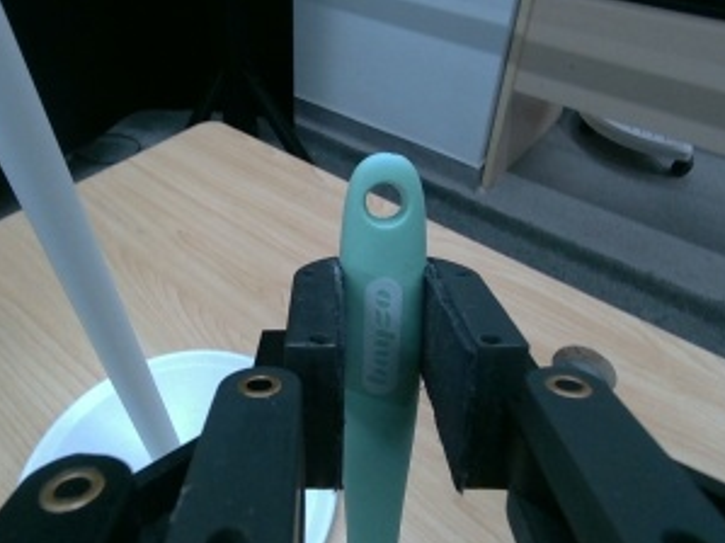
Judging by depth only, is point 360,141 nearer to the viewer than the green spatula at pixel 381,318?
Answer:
No.
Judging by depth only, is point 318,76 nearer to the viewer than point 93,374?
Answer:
No.
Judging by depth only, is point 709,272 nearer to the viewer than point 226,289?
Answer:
No.
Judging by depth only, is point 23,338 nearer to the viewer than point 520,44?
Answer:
Yes.
